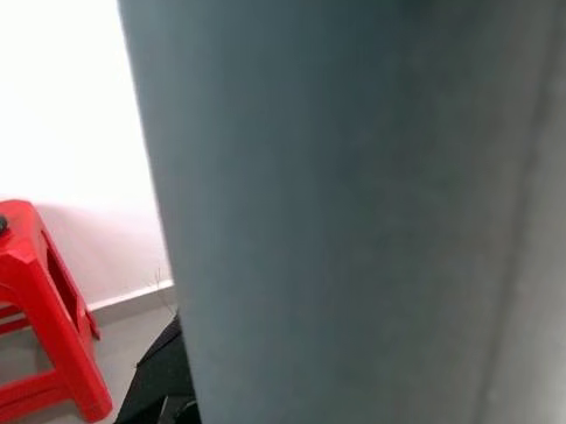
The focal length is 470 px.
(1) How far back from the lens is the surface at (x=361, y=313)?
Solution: The depth is 4.4 cm.
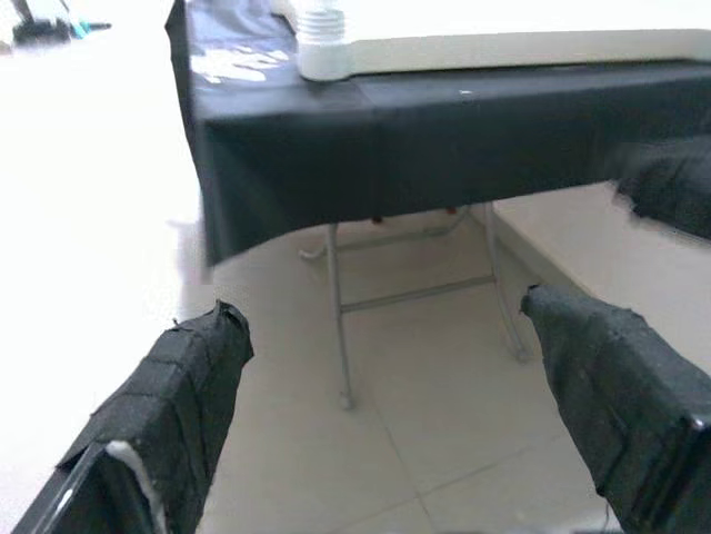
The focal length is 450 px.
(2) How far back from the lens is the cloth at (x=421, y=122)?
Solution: The depth is 43.7 cm.
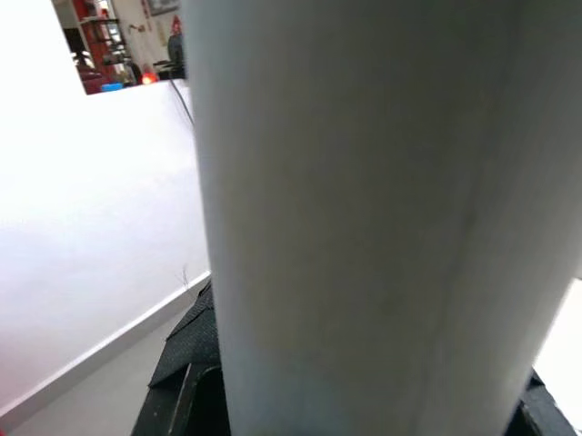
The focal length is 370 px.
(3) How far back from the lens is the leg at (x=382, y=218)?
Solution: The depth is 4.7 cm.
